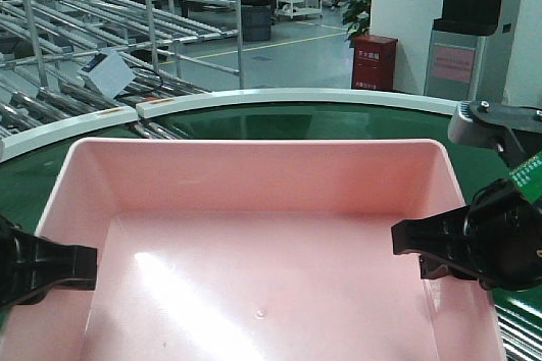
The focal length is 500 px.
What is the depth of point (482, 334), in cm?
35.3
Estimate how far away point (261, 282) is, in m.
0.461
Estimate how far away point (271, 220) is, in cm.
50.6
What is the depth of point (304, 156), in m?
0.450
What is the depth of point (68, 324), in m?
0.398
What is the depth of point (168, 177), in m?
0.463
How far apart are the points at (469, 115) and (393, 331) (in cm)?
20.0
